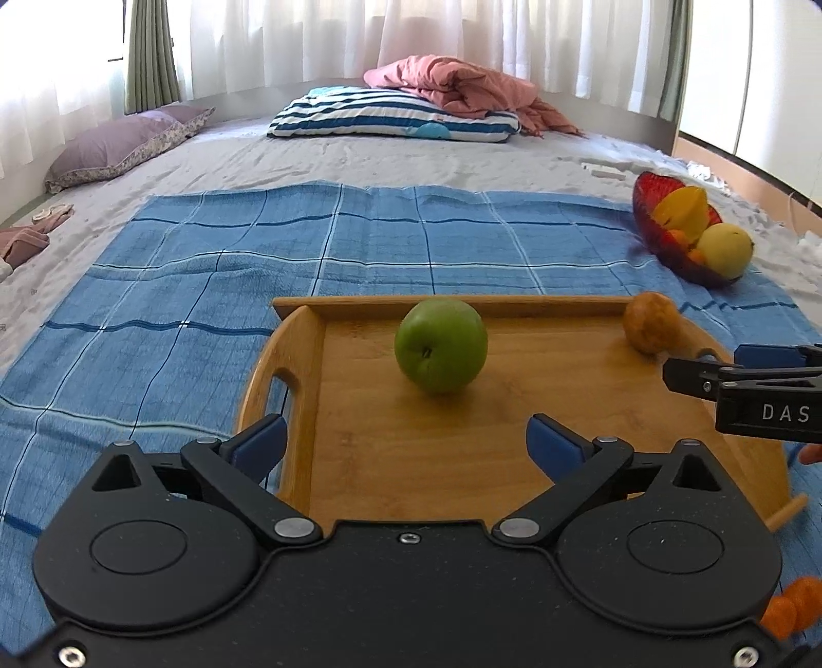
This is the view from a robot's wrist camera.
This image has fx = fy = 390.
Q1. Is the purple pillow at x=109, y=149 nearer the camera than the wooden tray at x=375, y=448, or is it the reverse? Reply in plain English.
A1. Between the purple pillow at x=109, y=149 and the wooden tray at x=375, y=448, the one closer to the camera is the wooden tray.

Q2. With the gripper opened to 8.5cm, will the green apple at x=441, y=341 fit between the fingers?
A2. yes

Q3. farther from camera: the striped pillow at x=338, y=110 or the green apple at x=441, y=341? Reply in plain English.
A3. Between the striped pillow at x=338, y=110 and the green apple at x=441, y=341, the greater distance from the camera belongs to the striped pillow.

